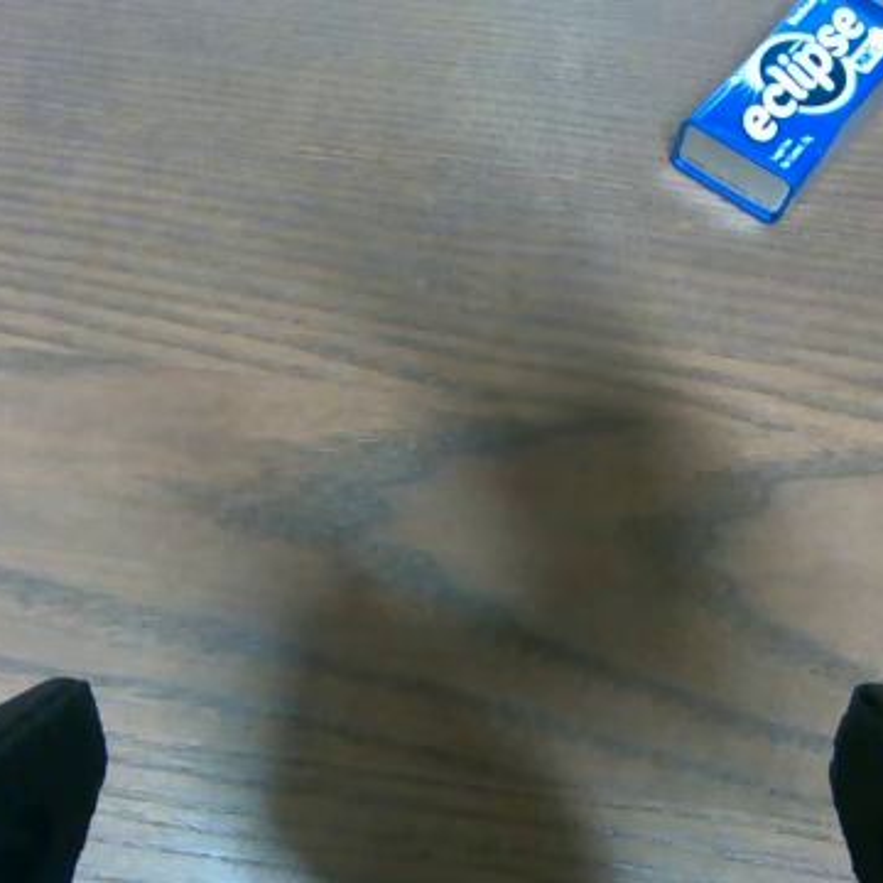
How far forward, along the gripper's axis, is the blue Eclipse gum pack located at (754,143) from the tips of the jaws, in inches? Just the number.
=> 6.7
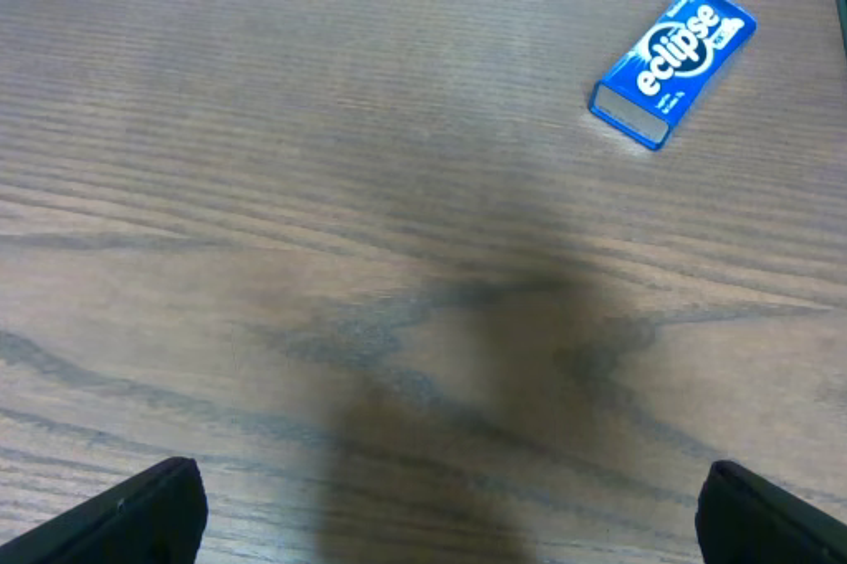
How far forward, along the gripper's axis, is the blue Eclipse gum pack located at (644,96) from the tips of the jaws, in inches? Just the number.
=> 6.7
